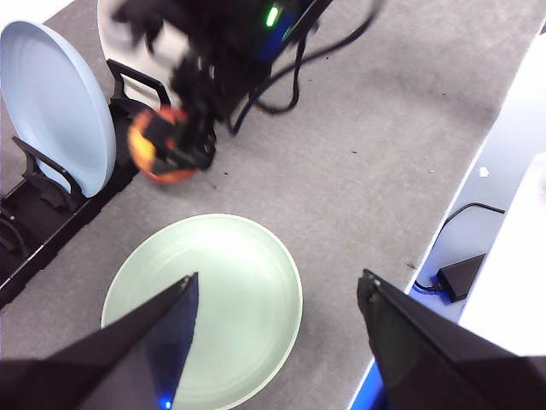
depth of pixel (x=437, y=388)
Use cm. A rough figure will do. 8 centimeters
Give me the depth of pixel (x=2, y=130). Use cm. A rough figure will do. 58 centimeters
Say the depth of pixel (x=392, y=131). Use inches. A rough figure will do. 20 inches
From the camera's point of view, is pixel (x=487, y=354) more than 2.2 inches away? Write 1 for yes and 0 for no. 1
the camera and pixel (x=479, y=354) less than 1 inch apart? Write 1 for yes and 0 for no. 0
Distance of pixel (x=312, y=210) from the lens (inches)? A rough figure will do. 18 inches
